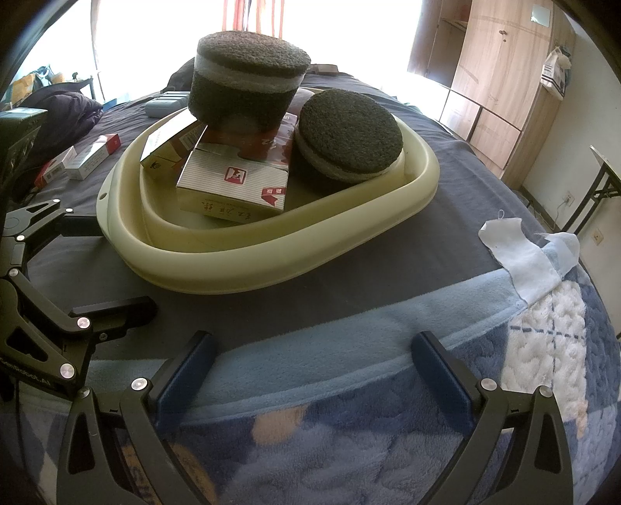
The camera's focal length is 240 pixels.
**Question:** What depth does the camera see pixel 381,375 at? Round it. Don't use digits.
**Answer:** Ten centimetres

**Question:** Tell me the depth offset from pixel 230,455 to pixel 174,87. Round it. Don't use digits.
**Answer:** Twenty-six centimetres

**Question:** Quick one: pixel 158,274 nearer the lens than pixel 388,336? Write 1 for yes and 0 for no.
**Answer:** 1

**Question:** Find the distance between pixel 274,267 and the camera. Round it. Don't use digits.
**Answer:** Eleven centimetres

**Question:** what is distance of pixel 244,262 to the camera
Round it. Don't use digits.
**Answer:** Ten centimetres

